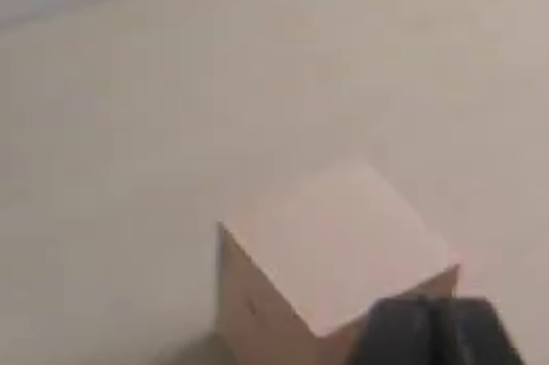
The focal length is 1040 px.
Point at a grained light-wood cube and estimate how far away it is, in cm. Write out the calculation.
Location: (334, 245)
Edge pixels: (231, 348), (404, 200)
Size in pixels = sqrt((404 - 231)^2 + (348 - 200)^2) = 228 px
Actual size ≈ 11.0 cm
Distance from the camera = focal length * actual size / size in pixels = 1040 * 11.0 / 228 = 50.2 cm
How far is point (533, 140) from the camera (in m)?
0.658
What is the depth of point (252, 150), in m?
0.622
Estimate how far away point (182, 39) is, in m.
0.701
